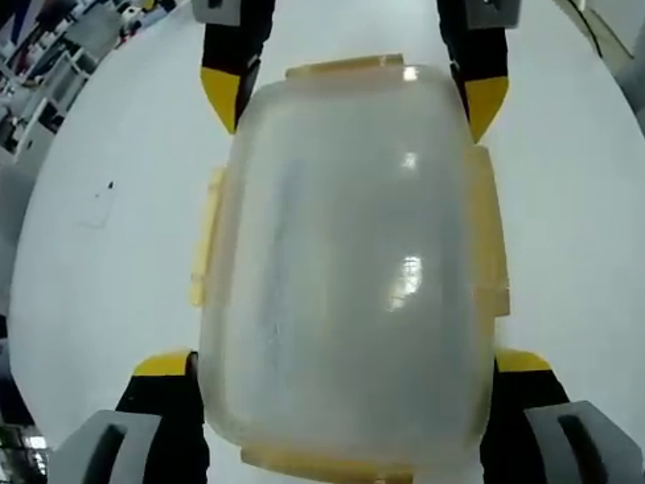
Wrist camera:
Query: Depth reading at pixel (516, 36)?
A: 624 millimeters B: 334 millimeters C: 1165 millimeters D: 179 millimeters
Result: D
Query: How far away from the viewer does pixel (315, 54) sit?
A: 232 millimeters B: 144 millimeters
Result: A
Query: Any idea how far pixel (329, 24) is from pixel (494, 368)?
A: 160 millimeters B: 339 millimeters C: 75 millimeters
Result: B
Query: If I'm looking through this camera, how far away is pixel (329, 24)?
A: 246 millimeters B: 161 millimeters
Result: A
Query: Find out if pixel (494, 368) is farther than 200 millimeters from the camera
A: Yes B: No
Result: B
Query: Say whether pixel (498, 103) sits closer to the lens than pixel (156, 101) does.
A: Yes B: No
Result: A
Query: does pixel (522, 348) sit further than 200 millimeters away from the lens
A: Yes B: No
Result: B
